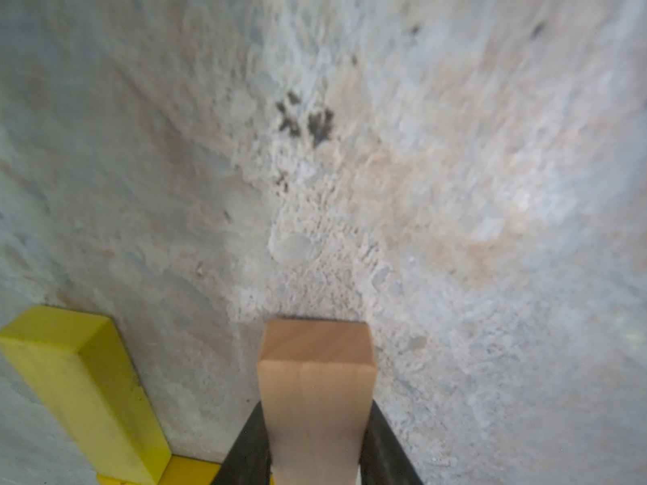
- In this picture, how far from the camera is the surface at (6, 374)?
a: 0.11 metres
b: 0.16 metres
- a
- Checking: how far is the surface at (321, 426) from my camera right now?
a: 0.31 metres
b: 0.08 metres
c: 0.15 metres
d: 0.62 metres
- b
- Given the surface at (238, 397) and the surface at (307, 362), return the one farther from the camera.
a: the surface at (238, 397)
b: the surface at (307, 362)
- a
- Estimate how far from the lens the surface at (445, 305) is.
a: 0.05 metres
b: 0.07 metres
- b
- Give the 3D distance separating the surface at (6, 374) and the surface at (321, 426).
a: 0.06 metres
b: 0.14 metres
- b
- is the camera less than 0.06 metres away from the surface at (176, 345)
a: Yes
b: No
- b
